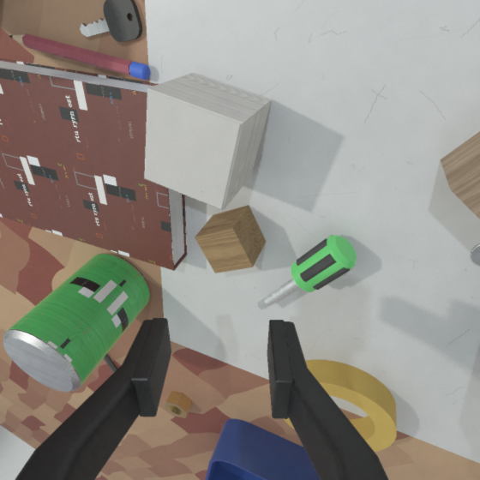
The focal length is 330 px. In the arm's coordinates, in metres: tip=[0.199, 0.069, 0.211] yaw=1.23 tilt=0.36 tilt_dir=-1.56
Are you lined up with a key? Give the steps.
Key: at (117, 21)
Where the gripper would land: (278, 219)
Offset right in the image ≈ -0.109 m
Offset up in the image ≈ 0.117 m
Image right, in the arm's axes = (cos(yaw), sin(yaw)) = (cos(1.23), sin(1.23)) = (0.334, 0.942)
Image up, in the arm's axes = (-sin(yaw), cos(yaw)) = (-0.942, 0.334)
Move = offset right × image right + offset up × image up = -0.109 × (0.334, 0.942) + 0.117 × (-0.942, 0.334) = (-0.147, -0.064) m
Target = tip + move = (0.199, 0.069) + (-0.147, -0.064) = (0.052, 0.005) m
Length of the move = √((-0.147)² + (-0.064)²) = 0.160 m
Lined up (within 0.02 m)? 0.160 ≥ 0.02, so no
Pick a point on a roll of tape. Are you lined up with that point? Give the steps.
Roll of tape: at (361, 395)
Where the gripper would land: (278, 219)
Offset right in the image ≈ 0.091 m
Offset up in the image ≈ -0.143 m
Image right, in the arm's axes = (cos(yaw), sin(yaw)) = (cos(1.23), sin(1.23)) = (0.334, 0.942)
Image up, in the arm's axes = (-sin(yaw), cos(yaw)) = (-0.942, 0.334)
Move = offset right × image right + offset up × image up = 0.091 × (0.334, 0.942) + (-0.143) × (-0.942, 0.334) = (0.165, 0.038) m
Target = tip + move = (0.199, 0.069) + (0.165, 0.038) = (0.364, 0.107) m
Length of the move = √(0.165² + 0.038²) = 0.169 m
Lined up (within 0.02 m)? 0.169 ≥ 0.02, so no
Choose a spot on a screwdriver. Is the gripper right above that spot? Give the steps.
Screwdriver: at (316, 268)
Where the gripper would land: (278, 219)
Offset right in the image ≈ 0.035 m
Offset up in the image ≈ -0.015 m
Image right, in the arm's axes = (cos(yaw), sin(yaw)) = (cos(1.23), sin(1.23)) = (0.334, 0.942)
Image up, in the arm's axes = (-sin(yaw), cos(yaw)) = (-0.942, 0.334)
Move = offset right × image right + offset up × image up = 0.035 × (0.334, 0.942) + (-0.015) × (-0.942, 0.334) = (0.026, 0.028) m
Target = tip + move = (0.199, 0.069) + (0.026, 0.028) = (0.225, 0.097) m
Length of the move = √(0.026² + 0.028²) = 0.038 m
Lined up (within 0.02 m)? 0.038 ≥ 0.02, so no
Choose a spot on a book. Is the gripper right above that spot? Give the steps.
Book: at (85, 163)
Where the gripper would land: (278, 219)
Offset right in the image ≈ -0.143 m
Offset up in the image ≈ 0.031 m
Image right, in the arm's axes = (cos(yaw), sin(yaw)) = (cos(1.23), sin(1.23)) = (0.334, 0.942)
Image up, in the arm's axes = (-sin(yaw), cos(yaw)) = (-0.942, 0.334)
Move = offset right × image right + offset up × image up = -0.143 × (0.334, 0.942) + 0.031 × (-0.942, 0.334) = (-0.077, -0.124) m
Target = tip + move = (0.199, 0.069) + (-0.077, -0.124) = (0.122, -0.055) m
Length of the move = √((-0.077)² + (-0.124)²) = 0.146 m
Lined up (within 0.02 m)? 0.146 ≥ 0.02, so no
